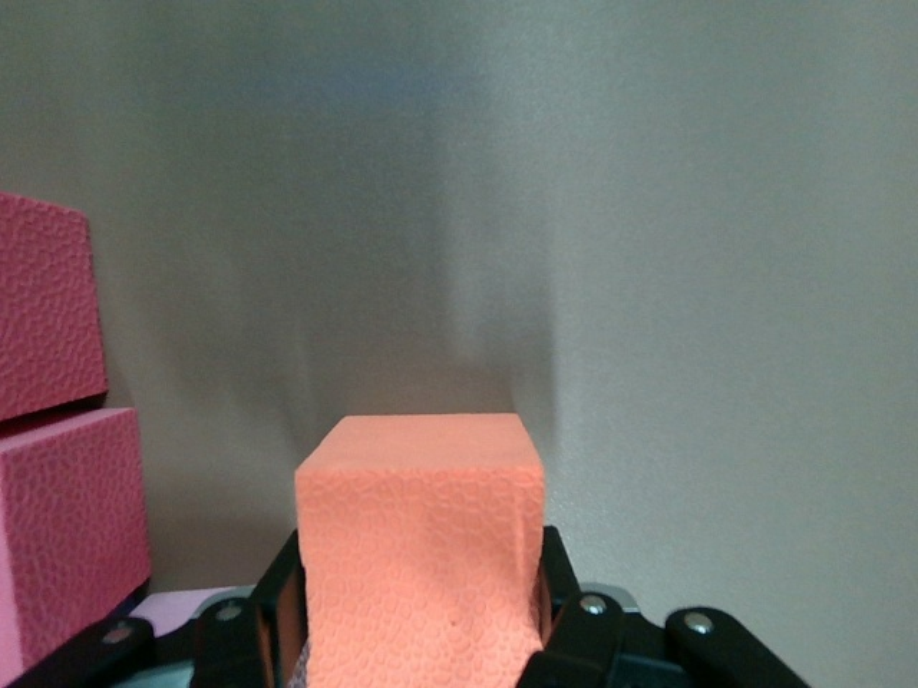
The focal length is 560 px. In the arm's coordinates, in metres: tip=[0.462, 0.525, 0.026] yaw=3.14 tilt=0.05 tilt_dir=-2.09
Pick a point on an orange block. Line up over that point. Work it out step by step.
Orange block: at (419, 545)
Where the gripper would land: (425, 548)
Gap right in the image ≈ 0.000 m
Gap up in the image ≈ 0.017 m
Image right, in the arm's axes = (cos(yaw), sin(yaw)) = (cos(3.14), sin(3.14)) = (-1.000, 0.002)
Image up, in the arm's axes = (-sin(yaw), cos(yaw)) = (-0.002, -1.000)
Move = gap right · image right + gap up · image up = 0.000 · (-1.000, 0.002) + 0.017 · (-0.002, -1.000) = (0.000, -0.017) m
Target = tip + move = (0.462, 0.525) + (0.000, -0.017) = (0.462, 0.508) m
Distance to move = √(0.000² + (-0.017)²) = 0.017 m
Lined up to begin with (within 0.02 m)? 0.017 < 0.02, so yes
